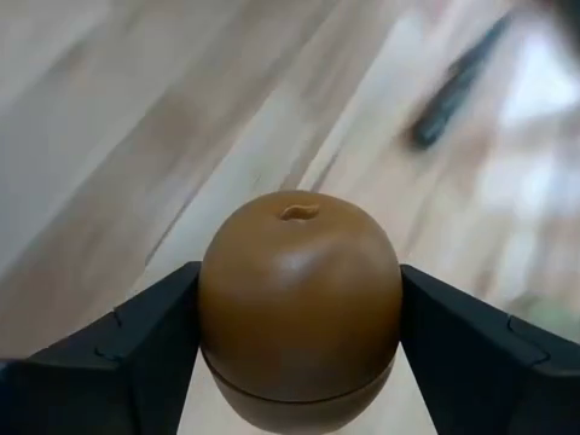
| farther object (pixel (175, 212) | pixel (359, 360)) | Pixel (175, 212) |
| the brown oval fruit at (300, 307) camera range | 7.9 centimetres |
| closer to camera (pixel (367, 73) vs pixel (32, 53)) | Pixel (32, 53) |
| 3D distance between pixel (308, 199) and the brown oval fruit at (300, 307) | 2.7 centimetres |
